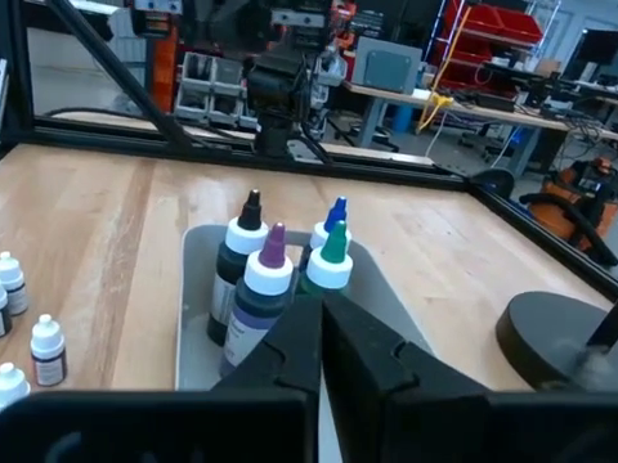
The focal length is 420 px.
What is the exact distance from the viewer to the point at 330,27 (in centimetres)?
37.8

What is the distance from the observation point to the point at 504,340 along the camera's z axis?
1.245 feet

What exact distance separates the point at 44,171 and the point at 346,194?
405mm

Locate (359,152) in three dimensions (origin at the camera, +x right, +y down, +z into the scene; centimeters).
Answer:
(9.7, -15.4, 82.5)

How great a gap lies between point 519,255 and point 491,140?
4.41 m

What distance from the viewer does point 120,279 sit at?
1.130 ft

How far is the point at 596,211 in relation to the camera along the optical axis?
2575mm

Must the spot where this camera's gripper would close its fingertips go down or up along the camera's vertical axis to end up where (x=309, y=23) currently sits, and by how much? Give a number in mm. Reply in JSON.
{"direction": "up", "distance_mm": 204}

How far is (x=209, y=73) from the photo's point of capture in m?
2.10

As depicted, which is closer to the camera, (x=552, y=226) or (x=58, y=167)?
(x=58, y=167)

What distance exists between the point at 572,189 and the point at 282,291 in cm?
290.7

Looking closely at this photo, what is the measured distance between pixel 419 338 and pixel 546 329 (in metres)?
0.20

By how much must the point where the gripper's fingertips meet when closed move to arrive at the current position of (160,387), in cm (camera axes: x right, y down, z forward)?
(-9.9, 8.2, 15.3)

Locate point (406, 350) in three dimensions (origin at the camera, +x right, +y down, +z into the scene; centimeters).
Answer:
(1.7, 2.1, 7.3)

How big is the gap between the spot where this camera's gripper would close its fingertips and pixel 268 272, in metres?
0.13

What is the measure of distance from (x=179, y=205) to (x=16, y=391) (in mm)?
307

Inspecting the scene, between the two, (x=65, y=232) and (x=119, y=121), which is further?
(x=119, y=121)

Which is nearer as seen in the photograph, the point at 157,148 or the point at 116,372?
the point at 116,372

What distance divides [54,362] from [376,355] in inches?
9.48

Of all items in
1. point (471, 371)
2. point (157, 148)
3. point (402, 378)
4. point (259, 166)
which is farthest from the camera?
point (259, 166)

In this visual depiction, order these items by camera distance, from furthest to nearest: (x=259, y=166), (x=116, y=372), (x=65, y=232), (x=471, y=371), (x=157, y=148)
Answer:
(x=259, y=166), (x=157, y=148), (x=65, y=232), (x=471, y=371), (x=116, y=372)

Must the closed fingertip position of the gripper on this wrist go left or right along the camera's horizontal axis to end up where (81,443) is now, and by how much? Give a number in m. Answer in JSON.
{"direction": "left", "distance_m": 0.023}

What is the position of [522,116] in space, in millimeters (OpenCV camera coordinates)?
(1232, -670, 2516)

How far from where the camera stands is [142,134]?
615mm

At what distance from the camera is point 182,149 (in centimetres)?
60.3

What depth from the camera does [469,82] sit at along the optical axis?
4.25 m

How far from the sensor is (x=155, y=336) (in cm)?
29.9
